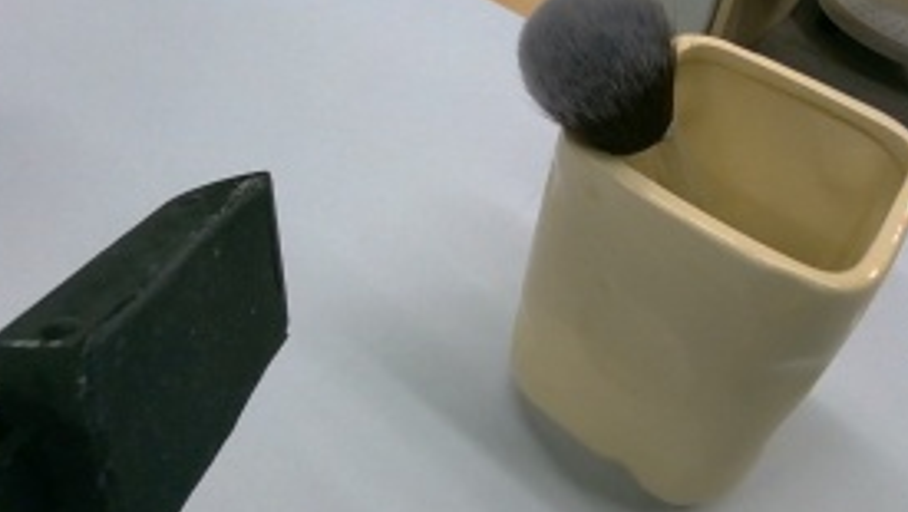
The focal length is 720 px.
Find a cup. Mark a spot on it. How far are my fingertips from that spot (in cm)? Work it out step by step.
Where the fingertips would meet: at (600, 196), depth ≈ 11.2 cm
Cup: at (704, 305), depth ≈ 16.4 cm
Ahead = object depth − fingertip depth = 16.4 − 11.2 = 5.2 cm
Right of the fingertips ≈ 2.8 cm
Down from the fingertips ≈ 2.8 cm
Distance = √(ahead² + right² + down²) = √(5.2² + 2.8² + 2.8²) = 6.5 cm
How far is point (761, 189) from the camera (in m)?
0.234
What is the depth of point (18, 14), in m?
0.360
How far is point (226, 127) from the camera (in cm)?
32.1
